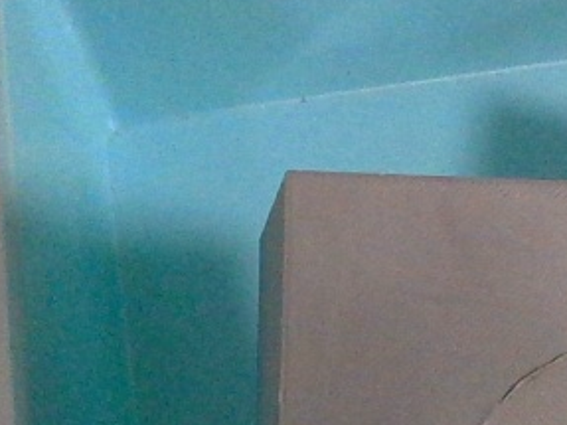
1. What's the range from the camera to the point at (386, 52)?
Roughly 0.278 meters.
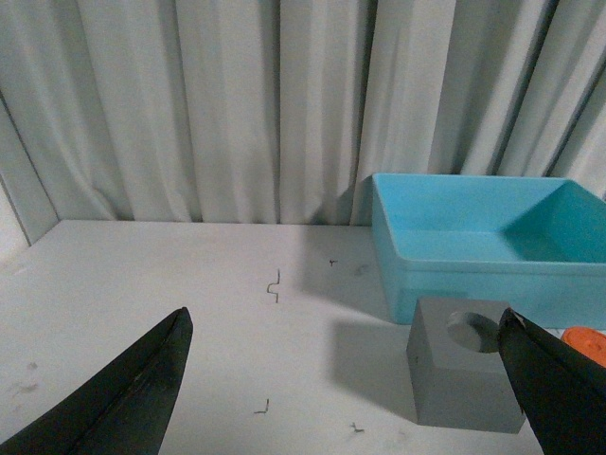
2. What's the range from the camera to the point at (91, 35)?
Roughly 0.483 meters.
